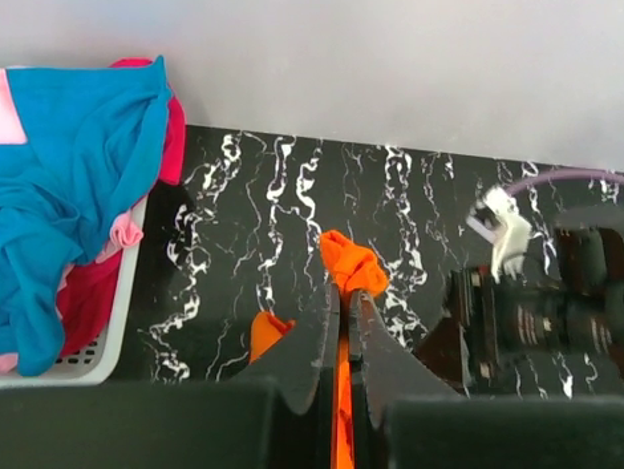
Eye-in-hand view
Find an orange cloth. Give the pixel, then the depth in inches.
(349, 265), 5.9 inches
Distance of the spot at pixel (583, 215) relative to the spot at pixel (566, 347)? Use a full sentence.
The spot at pixel (583, 215) lies at a distance from the spot at pixel (566, 347) of about 4.4 inches.
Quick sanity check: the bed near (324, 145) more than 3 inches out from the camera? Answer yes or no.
No bed in view, so I can't say.
